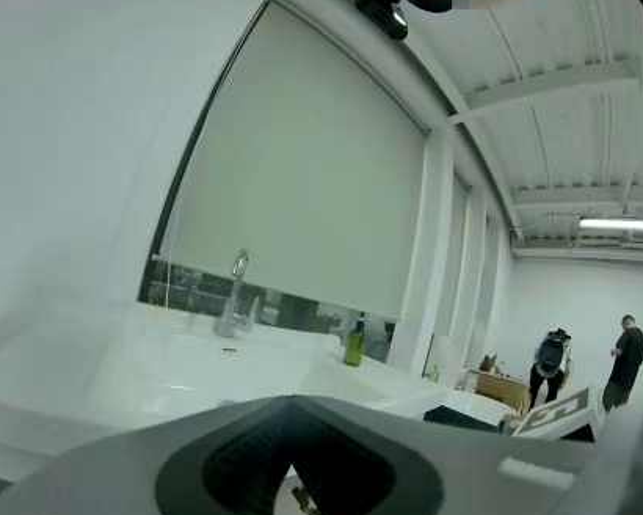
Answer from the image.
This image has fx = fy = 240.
**In this picture, how far from the camera is the surface at [119, 181]?
[a] 3.13 meters
[b] 0.90 meters
[c] 0.48 meters
[d] 1.68 meters**
c

**Which is nearer to the camera, would you say: the surface at [162, 387] or the surface at [419, 264]?
[a] the surface at [162, 387]
[b] the surface at [419, 264]**
a

**How far is the surface at [395, 273] beyond the surface at [337, 219] as seen from the camera?
[a] 0.10 meters
[b] 0.34 meters
[c] 0.19 meters
[d] 0.06 meters**
b

**The surface at [110, 223]: less than 0.3 meters from camera?
[a] No
[b] Yes**
a

**what depth is the surface at [395, 321] at
[a] 2.63 meters
[b] 1.61 meters**
b

